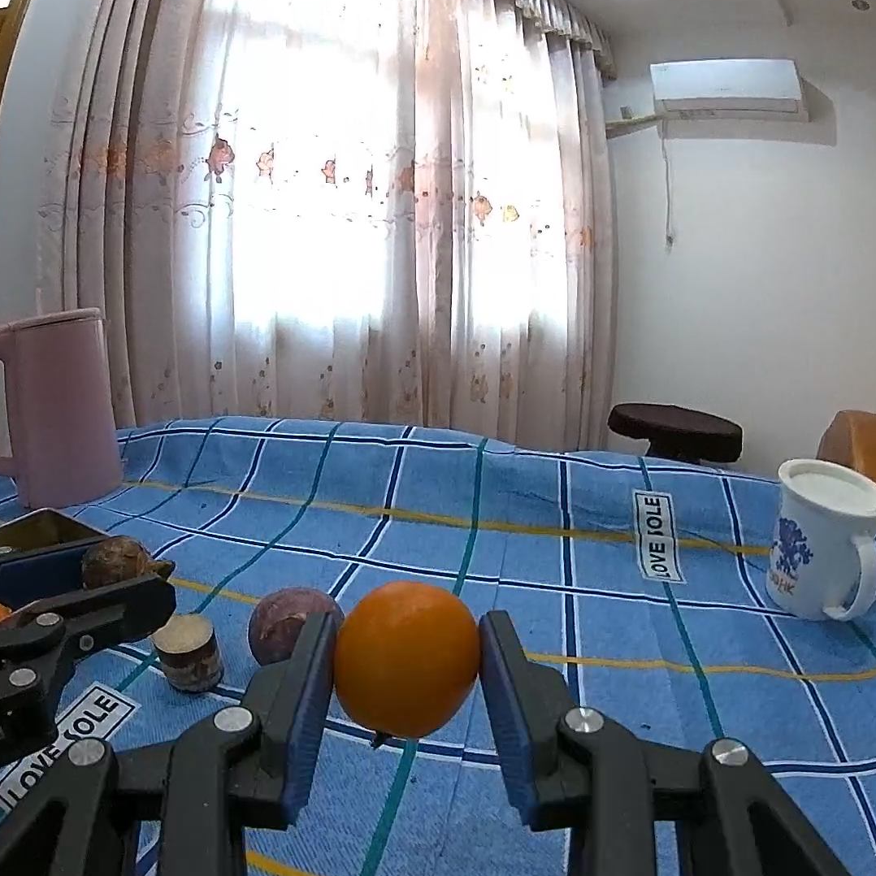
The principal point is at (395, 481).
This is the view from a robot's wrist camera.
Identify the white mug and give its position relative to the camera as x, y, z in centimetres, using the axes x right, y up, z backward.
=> (28.6, -5.1, -26.1)
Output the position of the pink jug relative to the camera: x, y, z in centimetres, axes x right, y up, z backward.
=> (-37.2, 4.0, -45.8)
